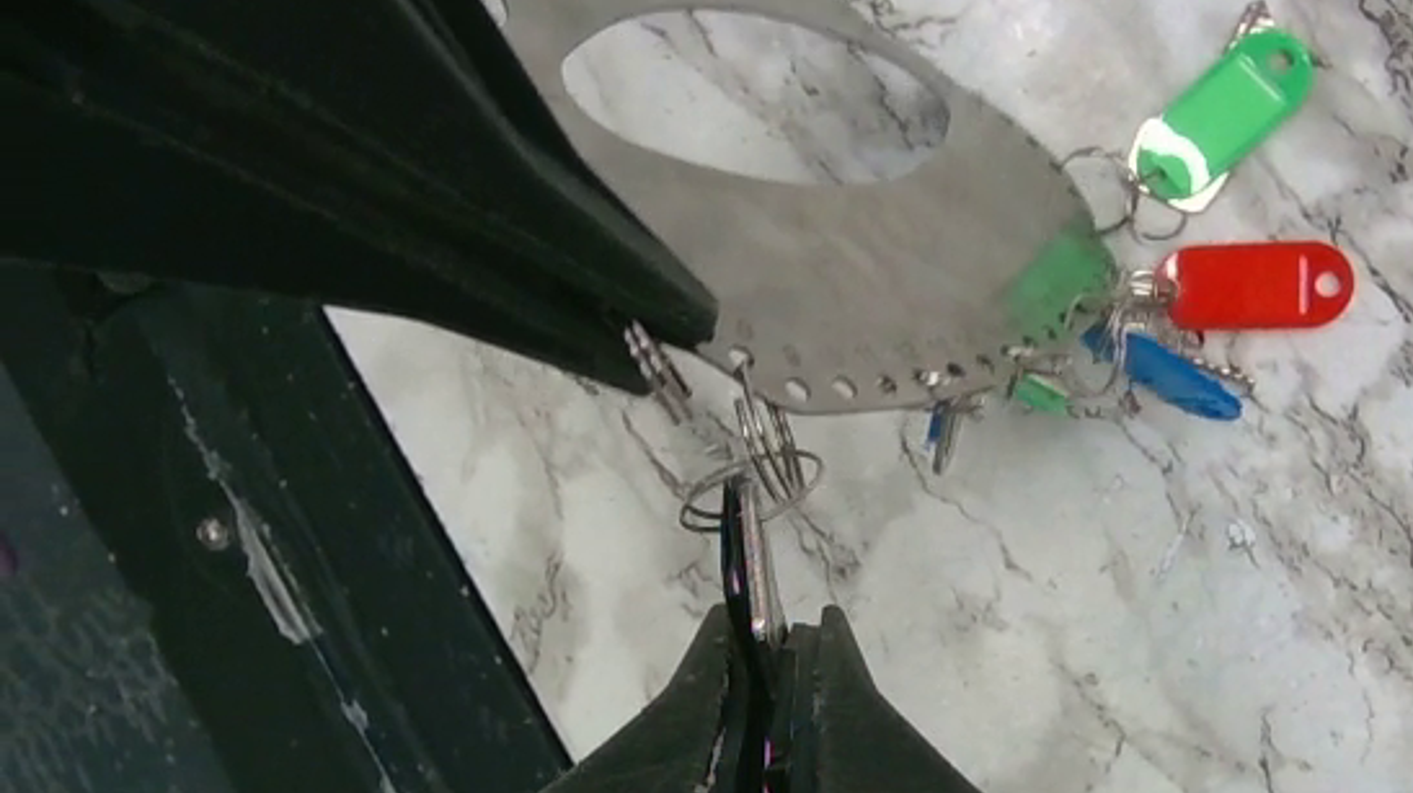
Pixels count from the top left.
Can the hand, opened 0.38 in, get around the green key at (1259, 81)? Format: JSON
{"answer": false}

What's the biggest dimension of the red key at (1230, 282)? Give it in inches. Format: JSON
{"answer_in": 1.8}

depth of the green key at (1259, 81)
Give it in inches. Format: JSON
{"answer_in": 9.4}

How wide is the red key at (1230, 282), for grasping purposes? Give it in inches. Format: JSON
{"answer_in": 0.8}

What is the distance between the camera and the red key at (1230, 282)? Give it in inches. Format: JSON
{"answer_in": 9.9}

